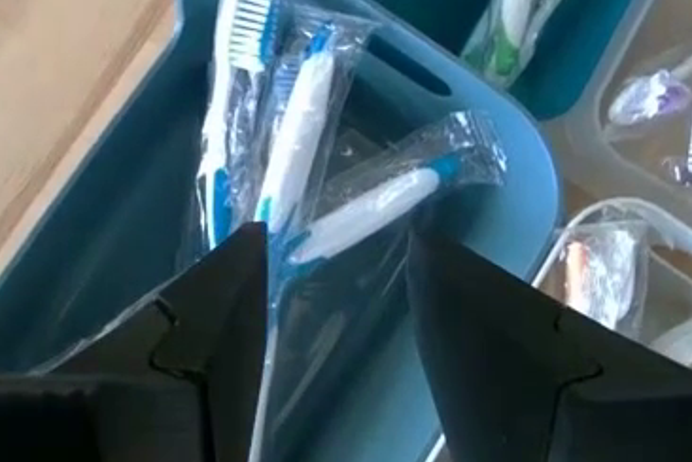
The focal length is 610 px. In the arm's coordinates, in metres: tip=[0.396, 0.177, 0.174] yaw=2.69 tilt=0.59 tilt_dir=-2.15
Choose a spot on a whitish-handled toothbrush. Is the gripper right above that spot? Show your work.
Whitish-handled toothbrush: pixel (248, 10)
Spot straight below the gripper: (289, 284)
Gap right in the picture ≈ -0.015 m
Gap up in the picture ≈ 0.082 m
Picture right, in the arm's axes = (cos(yaw), sin(yaw)) = (cos(2.69), sin(2.69)) = (-0.900, 0.436)
Picture up, in the arm's axes = (-sin(yaw), cos(yaw)) = (-0.436, -0.900)
Move = gap right × picture right + gap up × picture up = -0.015 × (-0.900, 0.436) + 0.082 × (-0.436, -0.900) = (-0.022, -0.080) m
New position = tip + move = (0.396, 0.177) + (-0.022, -0.080) = (0.374, 0.097) m
Distance to move = √((-0.022)² + (-0.080)²) = 0.083 m
Lined up (within 0.02 m)? 0.083 ≥ 0.02, so no
